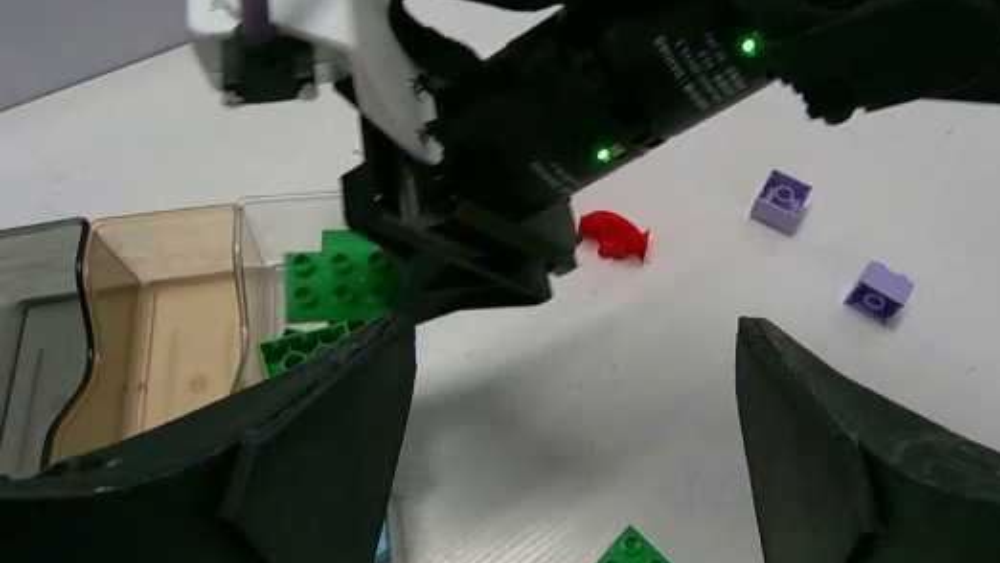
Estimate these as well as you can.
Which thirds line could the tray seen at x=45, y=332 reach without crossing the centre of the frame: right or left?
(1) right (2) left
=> 2
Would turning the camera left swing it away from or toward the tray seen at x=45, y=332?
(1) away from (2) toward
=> 2
